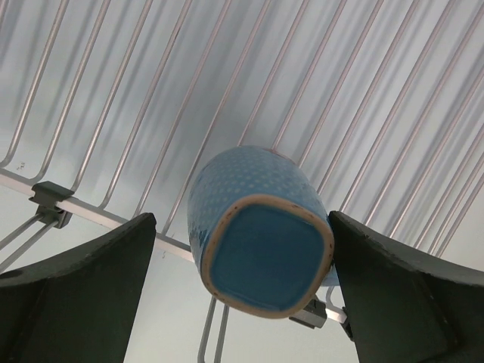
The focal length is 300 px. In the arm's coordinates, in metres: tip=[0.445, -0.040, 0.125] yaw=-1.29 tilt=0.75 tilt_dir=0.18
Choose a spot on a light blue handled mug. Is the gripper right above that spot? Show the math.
Light blue handled mug: pixel (262, 241)
Going straight down, the gripper lands at: (240, 218)
Error right in the picture ≈ 0.005 m
Error up in the picture ≈ 0.001 m
Picture right, in the arm's axes = (cos(yaw), sin(yaw)) = (cos(-1.29), sin(-1.29)) = (0.277, -0.961)
Picture up, in the arm's axes = (-sin(yaw), cos(yaw)) = (0.961, 0.277)
Move = error right * picture right + error up * picture up = 0.005 * (0.277, -0.961) + 0.001 * (0.961, 0.277) = (0.002, -0.005) m
Target = tip + move = (0.445, -0.040) + (0.002, -0.005) = (0.447, -0.045) m
Length of the move = sqrt(0.002^2 + (-0.005)^2) = 0.005 m
Lined up (within 0.02 m)? 0.005 < 0.02, so yes
